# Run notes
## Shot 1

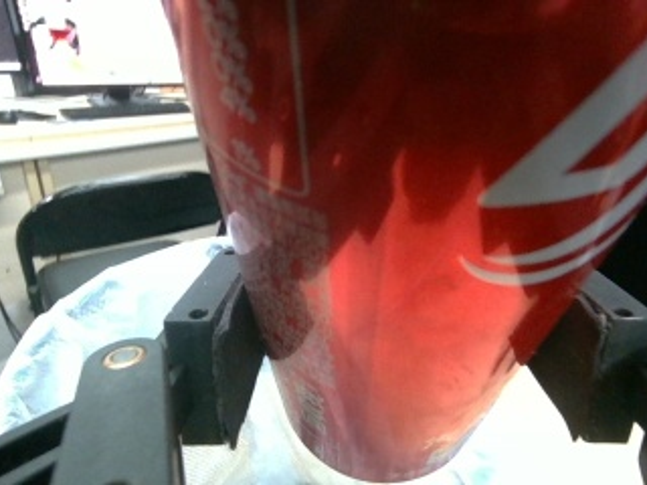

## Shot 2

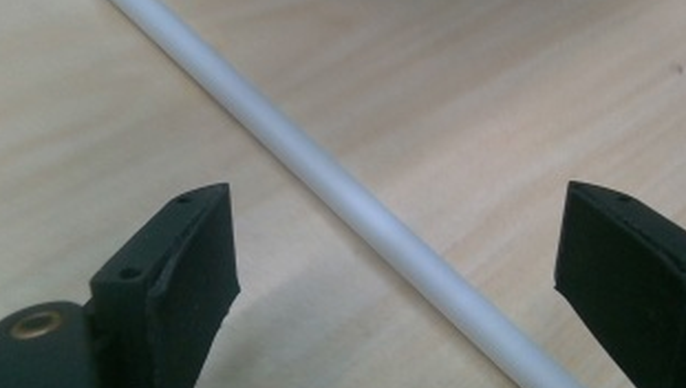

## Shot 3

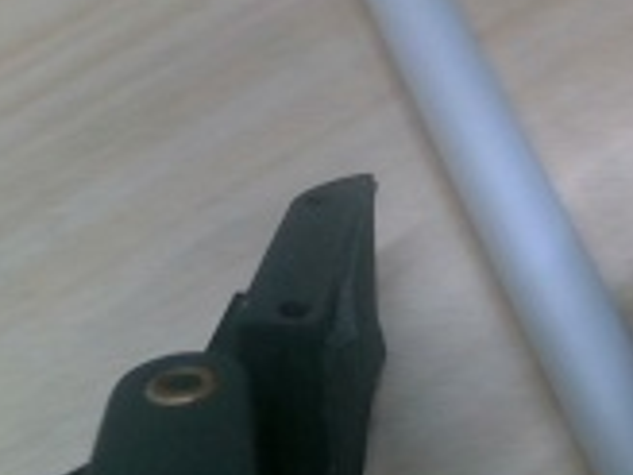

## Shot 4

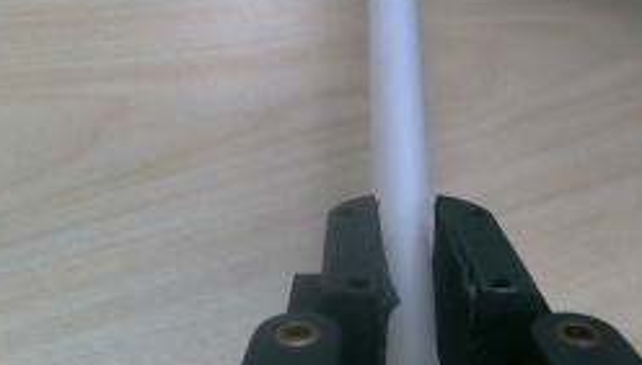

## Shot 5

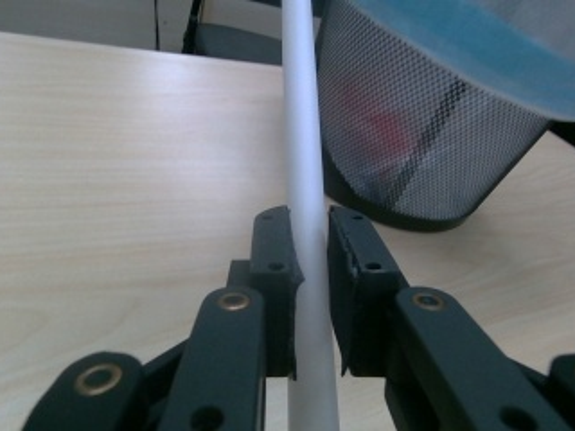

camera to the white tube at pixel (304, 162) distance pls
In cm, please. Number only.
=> 11.8
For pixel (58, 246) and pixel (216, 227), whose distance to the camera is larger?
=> pixel (216, 227)
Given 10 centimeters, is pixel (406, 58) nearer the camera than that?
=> no
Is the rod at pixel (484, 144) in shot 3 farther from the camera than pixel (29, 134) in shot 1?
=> no
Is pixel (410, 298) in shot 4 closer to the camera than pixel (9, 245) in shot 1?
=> yes
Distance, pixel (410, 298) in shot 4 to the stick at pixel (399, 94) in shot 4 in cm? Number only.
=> 4.7
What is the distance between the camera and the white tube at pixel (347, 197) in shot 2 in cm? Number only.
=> 15.5
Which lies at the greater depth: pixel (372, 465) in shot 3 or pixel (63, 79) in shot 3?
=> pixel (63, 79) in shot 3
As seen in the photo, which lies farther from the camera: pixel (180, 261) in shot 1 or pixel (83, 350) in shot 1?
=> pixel (180, 261) in shot 1
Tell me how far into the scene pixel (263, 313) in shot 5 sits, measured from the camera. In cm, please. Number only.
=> 6.8
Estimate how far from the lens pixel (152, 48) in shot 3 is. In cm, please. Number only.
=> 13.8
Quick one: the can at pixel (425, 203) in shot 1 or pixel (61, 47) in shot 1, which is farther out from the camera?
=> pixel (61, 47) in shot 1
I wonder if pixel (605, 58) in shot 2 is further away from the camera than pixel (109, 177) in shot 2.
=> yes
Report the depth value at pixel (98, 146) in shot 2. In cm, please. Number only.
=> 15.4
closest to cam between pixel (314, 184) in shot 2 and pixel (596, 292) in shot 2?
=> pixel (596, 292) in shot 2
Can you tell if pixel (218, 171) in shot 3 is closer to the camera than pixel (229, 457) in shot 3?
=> no
